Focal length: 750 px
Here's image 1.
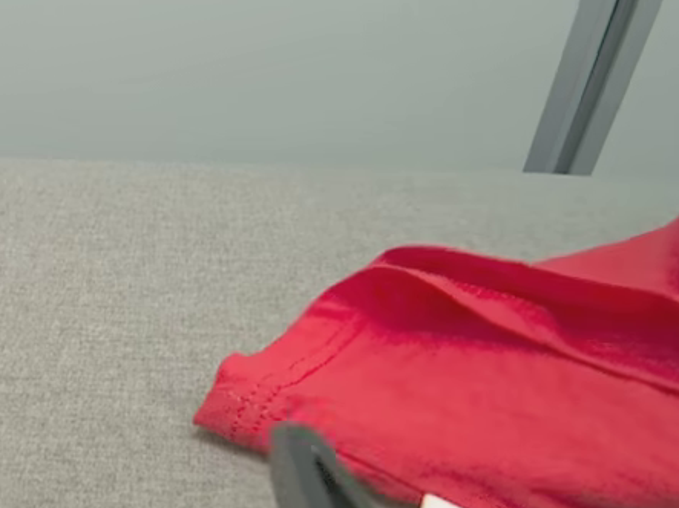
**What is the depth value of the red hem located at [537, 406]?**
20.7 centimeters

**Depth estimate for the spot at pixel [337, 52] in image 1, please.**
67.0 centimeters

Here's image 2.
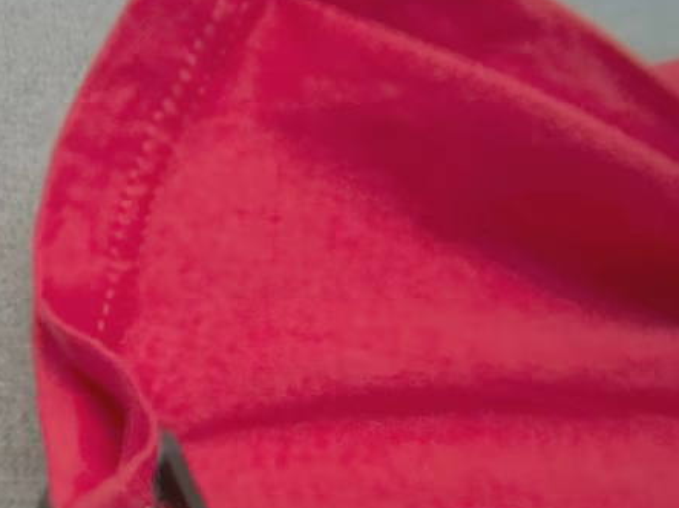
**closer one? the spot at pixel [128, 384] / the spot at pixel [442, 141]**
The spot at pixel [128, 384]

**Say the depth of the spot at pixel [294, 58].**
12.3 centimeters

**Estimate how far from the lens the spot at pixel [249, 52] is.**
12.2 centimeters

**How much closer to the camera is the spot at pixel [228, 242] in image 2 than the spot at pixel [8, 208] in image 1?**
20.0 centimeters

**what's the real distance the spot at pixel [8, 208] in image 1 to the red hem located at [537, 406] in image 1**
23.3 centimeters

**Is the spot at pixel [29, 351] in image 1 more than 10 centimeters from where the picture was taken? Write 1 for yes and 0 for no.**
1

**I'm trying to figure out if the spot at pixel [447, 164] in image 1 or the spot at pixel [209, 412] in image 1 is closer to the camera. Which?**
The spot at pixel [209, 412] in image 1

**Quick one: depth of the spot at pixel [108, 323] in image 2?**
10.5 centimeters

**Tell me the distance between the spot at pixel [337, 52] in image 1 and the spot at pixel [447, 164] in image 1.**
14.4 centimeters

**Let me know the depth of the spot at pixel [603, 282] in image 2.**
13.1 centimeters

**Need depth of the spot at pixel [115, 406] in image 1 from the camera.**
20.6 centimeters

